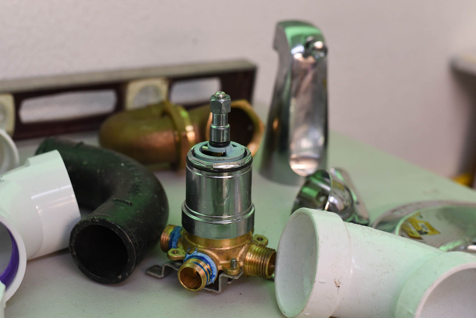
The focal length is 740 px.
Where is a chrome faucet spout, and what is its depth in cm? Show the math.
Pixel: (297, 106)
Edges: (291, 184), (304, 22)
Size in pixels = sqrt((304 - 291)**2 + (184 - 22)**2) = 163 px
Physical size ~ 14.8 cm
Distance from the camera = focal length * physical size / size in pixels = 740 * 14.8 / 163 = 67.2 cm
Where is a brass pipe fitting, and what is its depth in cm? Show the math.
Pixel: (173, 131)
Edges: (99, 138), (261, 123)
Size in pixels = sqrt((261 - 99)**2 + (138 - 123)**2) = 163 px
Physical size ~ 14.7 cm
Distance from the camera = focal length * physical size / size in pixels = 740 * 14.7 / 163 = 66.7 cm
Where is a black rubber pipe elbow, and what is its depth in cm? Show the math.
Pixel: (111, 211)
Edges: (91, 146), (130, 274)
Size in pixels = sqrt((130 - 91)**2 + (274 - 146)**2) = 134 px
Physical size ~ 9.4 cm
Distance from the camera = focal length * physical size / size in pixels = 740 * 9.4 / 134 = 51.9 cm
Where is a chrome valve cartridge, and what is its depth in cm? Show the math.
Pixel: (219, 182)
Edges: (217, 239), (220, 92)
Size in pixels = sqrt((220 - 217)**2 + (239 - 92)**2) = 147 px
Physical size ~ 9.7 cm
Distance from the camera = focal length * physical size / size in pixels = 740 * 9.7 / 147 = 48.8 cm
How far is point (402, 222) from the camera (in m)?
0.569
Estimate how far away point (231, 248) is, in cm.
50.0
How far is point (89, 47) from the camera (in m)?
0.791
